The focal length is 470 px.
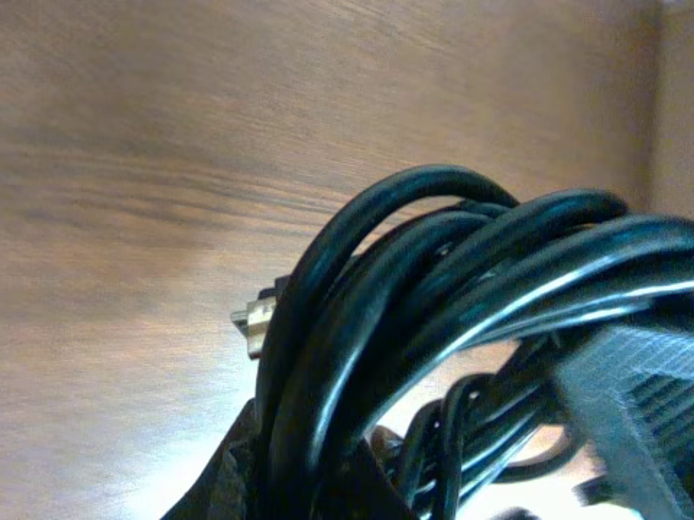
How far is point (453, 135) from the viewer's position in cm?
45.5

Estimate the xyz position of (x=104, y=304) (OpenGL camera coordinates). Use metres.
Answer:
(-0.137, -0.025, -0.254)

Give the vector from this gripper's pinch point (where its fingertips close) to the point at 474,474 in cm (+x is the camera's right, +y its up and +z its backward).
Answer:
(4.5, -2.7, -4.1)

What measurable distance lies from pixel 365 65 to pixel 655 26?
2.173 ft

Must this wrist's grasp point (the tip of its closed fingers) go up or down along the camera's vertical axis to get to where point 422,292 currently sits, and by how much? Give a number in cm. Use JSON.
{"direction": "up", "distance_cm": 2.8}

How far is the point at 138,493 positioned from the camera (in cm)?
27.3

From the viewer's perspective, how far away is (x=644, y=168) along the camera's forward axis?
0.782 meters

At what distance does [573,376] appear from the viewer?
0.099m

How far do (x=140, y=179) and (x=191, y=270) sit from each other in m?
0.063

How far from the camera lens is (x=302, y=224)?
1.127 ft

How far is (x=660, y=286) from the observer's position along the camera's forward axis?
3.48 inches

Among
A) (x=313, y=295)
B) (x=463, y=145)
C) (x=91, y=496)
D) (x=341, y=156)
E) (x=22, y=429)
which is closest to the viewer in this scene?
(x=313, y=295)

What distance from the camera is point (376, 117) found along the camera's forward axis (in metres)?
0.387

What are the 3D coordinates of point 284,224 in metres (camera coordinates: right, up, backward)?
(-0.045, 0.025, -0.332)

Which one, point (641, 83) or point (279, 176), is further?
point (641, 83)

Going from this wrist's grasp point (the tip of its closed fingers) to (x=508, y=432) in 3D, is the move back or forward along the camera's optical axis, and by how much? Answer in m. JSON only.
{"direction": "forward", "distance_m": 0.039}

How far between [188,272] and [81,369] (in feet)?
0.267

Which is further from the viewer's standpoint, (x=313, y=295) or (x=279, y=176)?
(x=279, y=176)

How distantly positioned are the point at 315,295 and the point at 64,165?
0.220 meters

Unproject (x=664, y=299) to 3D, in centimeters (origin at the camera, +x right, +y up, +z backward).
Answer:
(6.0, -0.8, -9.4)

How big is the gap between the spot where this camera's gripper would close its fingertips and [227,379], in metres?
0.231

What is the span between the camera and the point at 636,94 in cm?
74.7

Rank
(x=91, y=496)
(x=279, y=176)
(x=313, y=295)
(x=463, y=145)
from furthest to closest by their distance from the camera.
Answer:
(x=463, y=145), (x=279, y=176), (x=91, y=496), (x=313, y=295)

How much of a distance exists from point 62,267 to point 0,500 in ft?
0.405

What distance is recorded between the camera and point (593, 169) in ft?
2.165

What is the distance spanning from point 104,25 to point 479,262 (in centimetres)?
26.0

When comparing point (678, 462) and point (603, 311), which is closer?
point (603, 311)
